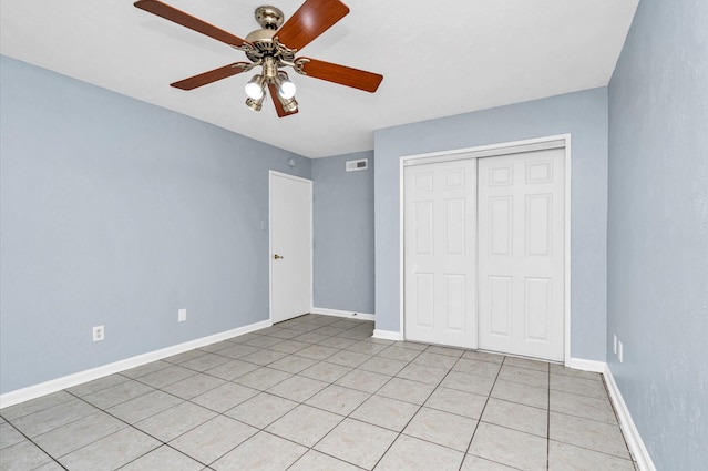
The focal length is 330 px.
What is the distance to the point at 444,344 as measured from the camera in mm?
3694

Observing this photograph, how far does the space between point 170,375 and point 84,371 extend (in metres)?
0.64

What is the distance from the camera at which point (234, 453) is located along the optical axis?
6.06 feet

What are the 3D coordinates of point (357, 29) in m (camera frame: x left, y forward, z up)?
(-0.02, 2.08, 1.29)

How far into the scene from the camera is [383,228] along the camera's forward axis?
397 cm

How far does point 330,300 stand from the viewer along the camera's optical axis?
5295 millimetres

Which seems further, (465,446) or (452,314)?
(452,314)

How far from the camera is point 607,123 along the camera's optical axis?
2.87 m

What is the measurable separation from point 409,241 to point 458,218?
60 centimetres

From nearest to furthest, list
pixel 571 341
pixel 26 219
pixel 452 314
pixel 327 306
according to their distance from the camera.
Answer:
pixel 26 219
pixel 571 341
pixel 452 314
pixel 327 306

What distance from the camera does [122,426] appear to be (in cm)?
213

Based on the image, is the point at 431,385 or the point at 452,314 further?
the point at 452,314

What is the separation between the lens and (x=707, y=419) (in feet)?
3.45

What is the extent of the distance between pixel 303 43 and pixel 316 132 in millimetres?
2429

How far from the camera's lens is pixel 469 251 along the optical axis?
11.7ft

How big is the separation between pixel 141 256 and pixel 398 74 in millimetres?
2856

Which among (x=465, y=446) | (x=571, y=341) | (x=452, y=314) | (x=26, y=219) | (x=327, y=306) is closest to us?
(x=465, y=446)

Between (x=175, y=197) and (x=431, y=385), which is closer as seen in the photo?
(x=431, y=385)

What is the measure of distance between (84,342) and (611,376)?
4.26 meters

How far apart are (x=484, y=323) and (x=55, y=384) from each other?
151 inches

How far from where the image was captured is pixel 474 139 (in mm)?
3461

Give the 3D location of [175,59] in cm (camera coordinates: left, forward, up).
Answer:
(131, 244, 129)

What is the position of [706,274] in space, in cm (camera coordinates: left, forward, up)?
(-114, 107, -12)
